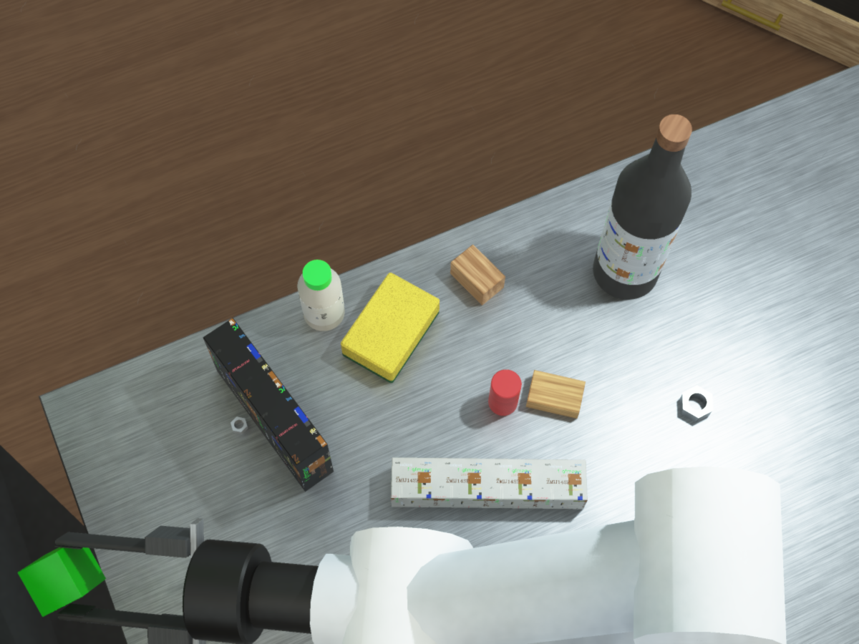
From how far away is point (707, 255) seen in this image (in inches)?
55.90

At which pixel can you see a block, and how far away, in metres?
[477, 275], 1.372 metres

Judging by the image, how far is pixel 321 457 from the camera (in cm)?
124.6

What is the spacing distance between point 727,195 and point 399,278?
0.41 m

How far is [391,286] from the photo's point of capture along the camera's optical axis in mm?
1364

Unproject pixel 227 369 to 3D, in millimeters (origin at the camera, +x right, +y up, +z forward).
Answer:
(-206, -49, 1254)

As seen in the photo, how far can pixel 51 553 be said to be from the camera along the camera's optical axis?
105.9cm

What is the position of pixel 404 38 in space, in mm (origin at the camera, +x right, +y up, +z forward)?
(-48, 557, 2408)

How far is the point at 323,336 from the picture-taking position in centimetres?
137.7

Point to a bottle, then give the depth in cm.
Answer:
(645,215), 122.2 cm

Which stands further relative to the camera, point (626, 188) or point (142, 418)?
point (142, 418)

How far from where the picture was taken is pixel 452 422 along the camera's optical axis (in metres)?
1.34

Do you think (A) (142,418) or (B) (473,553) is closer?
(B) (473,553)

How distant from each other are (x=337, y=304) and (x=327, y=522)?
0.23 metres

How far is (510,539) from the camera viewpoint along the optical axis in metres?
1.29

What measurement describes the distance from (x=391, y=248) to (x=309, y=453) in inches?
40.96

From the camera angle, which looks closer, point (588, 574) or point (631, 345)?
point (588, 574)

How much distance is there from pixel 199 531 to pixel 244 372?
0.829ft

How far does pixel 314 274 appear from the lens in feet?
4.24
